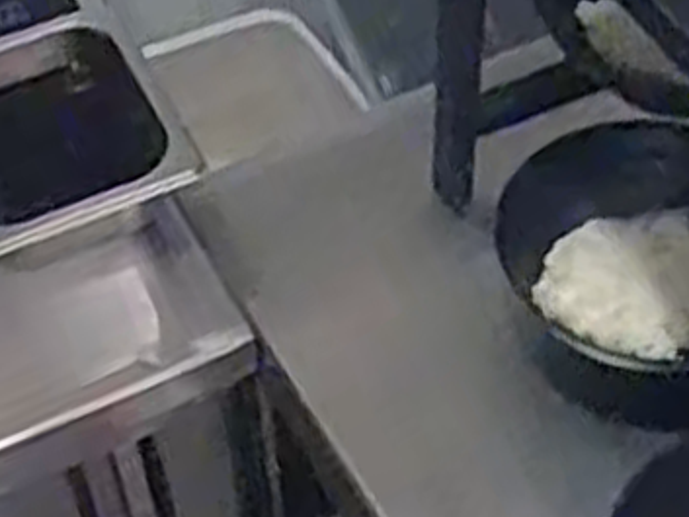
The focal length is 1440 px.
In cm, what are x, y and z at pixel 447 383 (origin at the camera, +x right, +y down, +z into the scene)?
(9.2, 11.2, 128.5)

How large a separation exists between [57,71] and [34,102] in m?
0.027

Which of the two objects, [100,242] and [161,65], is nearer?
[100,242]

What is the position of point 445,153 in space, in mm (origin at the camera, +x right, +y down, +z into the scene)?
(67, -69, 952)

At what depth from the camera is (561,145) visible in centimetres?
92.3

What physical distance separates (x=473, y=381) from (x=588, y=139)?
40.8 cm

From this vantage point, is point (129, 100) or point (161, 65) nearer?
point (129, 100)

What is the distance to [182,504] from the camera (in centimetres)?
123.6

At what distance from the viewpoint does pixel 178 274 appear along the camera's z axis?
2.950 ft

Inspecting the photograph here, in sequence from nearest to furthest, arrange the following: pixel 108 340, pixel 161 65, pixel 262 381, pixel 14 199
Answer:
pixel 108 340, pixel 14 199, pixel 262 381, pixel 161 65

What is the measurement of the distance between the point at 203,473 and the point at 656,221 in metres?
0.499

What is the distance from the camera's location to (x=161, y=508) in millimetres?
1232

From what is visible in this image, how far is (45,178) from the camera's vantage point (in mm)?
993

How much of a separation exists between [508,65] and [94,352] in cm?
31.2

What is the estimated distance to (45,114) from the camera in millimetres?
994

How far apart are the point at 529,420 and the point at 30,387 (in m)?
0.562

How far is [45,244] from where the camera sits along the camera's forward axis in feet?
2.881

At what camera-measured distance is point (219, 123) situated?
1.402m

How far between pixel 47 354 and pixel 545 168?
0.336 meters

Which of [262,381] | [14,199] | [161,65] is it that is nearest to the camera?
[14,199]

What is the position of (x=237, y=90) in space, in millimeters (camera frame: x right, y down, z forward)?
(-103, -161, 1389)

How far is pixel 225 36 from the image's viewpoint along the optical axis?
139.9cm

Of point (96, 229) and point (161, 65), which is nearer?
point (96, 229)
